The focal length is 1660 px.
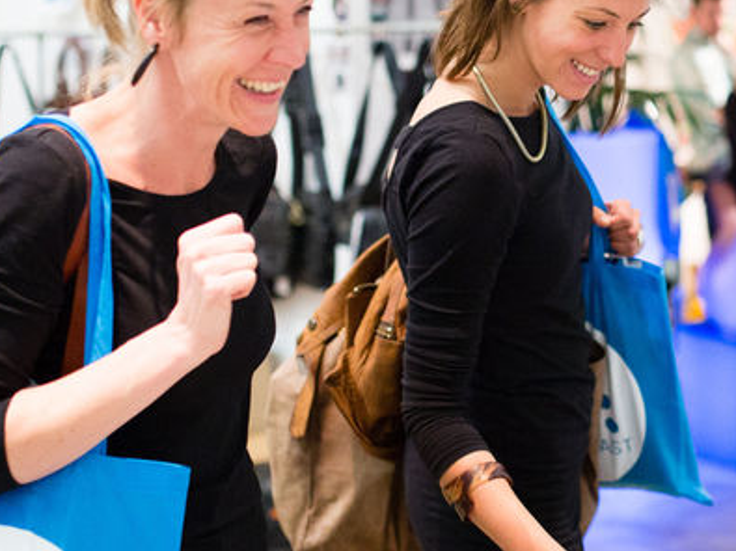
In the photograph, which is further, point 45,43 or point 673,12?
point 673,12

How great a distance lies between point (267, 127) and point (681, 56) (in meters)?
5.98

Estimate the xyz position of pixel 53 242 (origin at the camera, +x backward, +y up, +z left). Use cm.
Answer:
(-146, 3, 27)

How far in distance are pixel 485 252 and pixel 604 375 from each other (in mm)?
485

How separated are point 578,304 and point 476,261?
0.85 feet

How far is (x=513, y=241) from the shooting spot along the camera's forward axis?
1.89 m

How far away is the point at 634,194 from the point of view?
17.9ft

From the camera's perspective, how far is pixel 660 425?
7.27 ft

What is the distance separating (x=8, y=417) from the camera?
4.58 feet

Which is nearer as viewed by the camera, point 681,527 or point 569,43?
point 569,43

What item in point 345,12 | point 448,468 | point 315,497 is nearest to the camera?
point 448,468

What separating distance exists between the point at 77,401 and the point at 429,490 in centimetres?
68

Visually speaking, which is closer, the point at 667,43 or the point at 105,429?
the point at 105,429

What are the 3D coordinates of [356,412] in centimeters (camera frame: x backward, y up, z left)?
(-206, -17, 1)

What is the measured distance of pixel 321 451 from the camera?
215 centimetres

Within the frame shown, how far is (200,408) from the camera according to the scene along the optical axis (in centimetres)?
160

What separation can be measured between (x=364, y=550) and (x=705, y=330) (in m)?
4.75

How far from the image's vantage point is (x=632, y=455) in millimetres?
2210

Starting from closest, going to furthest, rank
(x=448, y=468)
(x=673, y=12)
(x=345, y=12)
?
(x=448, y=468), (x=345, y=12), (x=673, y=12)

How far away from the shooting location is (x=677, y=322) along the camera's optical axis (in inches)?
275

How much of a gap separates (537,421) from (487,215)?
303 mm

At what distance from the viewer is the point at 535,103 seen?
196cm

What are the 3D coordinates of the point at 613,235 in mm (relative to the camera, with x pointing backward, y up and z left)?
(-2164, 53, -323)
